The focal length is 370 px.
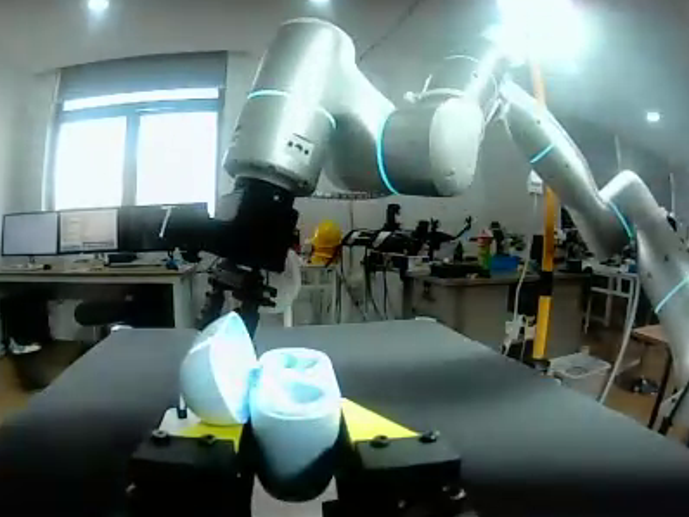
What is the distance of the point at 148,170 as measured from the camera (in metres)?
2.544

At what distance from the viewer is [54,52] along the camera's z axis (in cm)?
189.2

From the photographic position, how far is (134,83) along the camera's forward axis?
237.5 cm

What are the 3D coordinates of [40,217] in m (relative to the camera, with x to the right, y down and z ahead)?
(-2.135, -0.316, 1.915)

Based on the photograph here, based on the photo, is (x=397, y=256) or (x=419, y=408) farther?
(x=397, y=256)

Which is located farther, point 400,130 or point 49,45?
point 49,45

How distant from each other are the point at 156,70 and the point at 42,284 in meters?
1.947

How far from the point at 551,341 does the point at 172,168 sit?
115.64 inches

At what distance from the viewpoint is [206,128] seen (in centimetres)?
265.5

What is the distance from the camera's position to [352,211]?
9.344 ft

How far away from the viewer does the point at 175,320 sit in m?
1.945

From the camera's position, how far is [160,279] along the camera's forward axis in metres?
1.846

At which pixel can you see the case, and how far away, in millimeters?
(281, 400), 94 millimeters

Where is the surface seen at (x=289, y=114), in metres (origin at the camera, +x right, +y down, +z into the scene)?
(-0.047, -0.133, 0.315)

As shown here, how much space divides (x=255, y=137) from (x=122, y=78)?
299.8cm

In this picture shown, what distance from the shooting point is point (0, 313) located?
5.637 ft

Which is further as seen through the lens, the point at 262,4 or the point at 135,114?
the point at 135,114

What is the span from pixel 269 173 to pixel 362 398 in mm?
269
